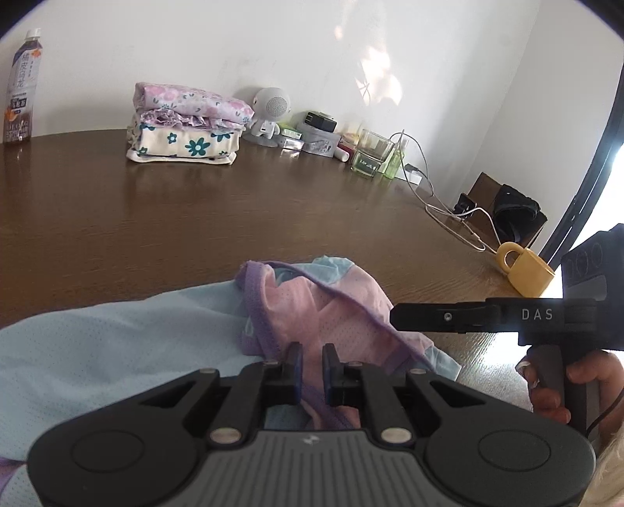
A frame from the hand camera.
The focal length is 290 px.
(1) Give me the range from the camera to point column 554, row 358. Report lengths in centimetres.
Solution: It's roughly 14.7 centimetres from the lens.
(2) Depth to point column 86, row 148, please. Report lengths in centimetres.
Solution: 30.4 centimetres from the camera.
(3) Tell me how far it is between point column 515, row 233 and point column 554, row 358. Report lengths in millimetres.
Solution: Around 1151 millimetres.
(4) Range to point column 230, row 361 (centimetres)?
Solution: 15.0 centimetres, roughly.
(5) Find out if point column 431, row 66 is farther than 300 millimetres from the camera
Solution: Yes.
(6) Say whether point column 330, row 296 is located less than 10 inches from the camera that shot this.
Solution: Yes.
